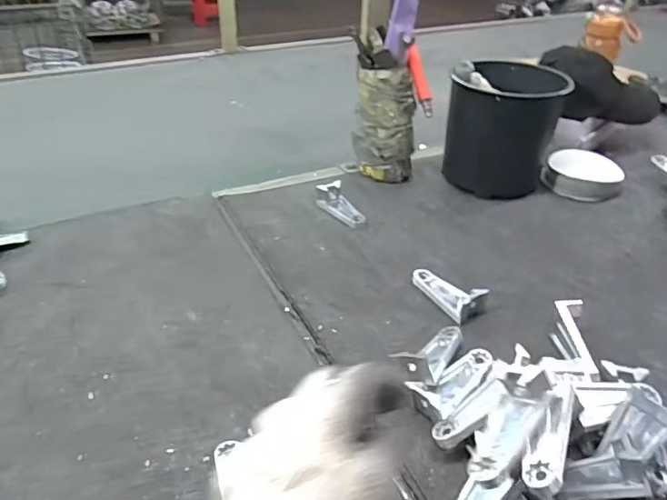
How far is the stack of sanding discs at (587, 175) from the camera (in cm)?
87.5
